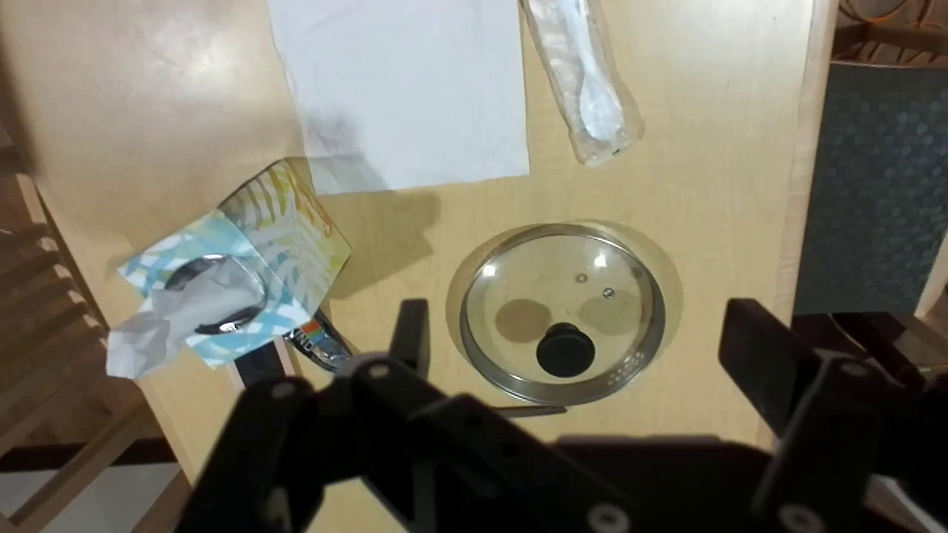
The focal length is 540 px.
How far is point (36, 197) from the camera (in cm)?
79.7
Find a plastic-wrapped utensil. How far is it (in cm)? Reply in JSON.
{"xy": [588, 82], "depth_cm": 45.8}
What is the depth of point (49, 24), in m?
0.47
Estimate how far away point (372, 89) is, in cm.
48.2
